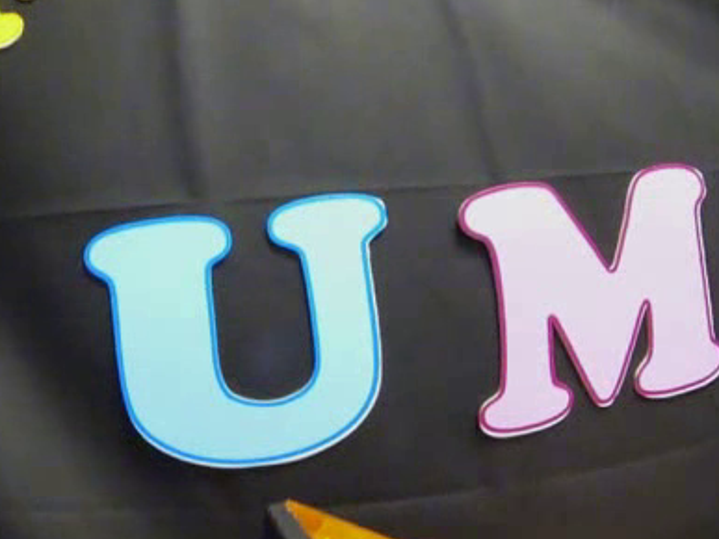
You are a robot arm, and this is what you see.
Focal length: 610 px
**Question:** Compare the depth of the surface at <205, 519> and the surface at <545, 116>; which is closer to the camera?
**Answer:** surface at <205, 519>

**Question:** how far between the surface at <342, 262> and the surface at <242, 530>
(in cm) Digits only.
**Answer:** 32.3

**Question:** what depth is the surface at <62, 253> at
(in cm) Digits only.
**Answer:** 57.1

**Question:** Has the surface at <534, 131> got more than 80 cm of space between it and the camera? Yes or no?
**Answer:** No

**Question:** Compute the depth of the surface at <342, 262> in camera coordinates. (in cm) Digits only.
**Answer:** 60.8

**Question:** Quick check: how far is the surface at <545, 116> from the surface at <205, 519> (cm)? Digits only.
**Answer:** 62.0

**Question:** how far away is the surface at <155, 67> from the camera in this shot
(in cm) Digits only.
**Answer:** 62.7

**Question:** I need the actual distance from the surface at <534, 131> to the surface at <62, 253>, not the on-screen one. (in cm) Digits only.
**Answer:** 55.6

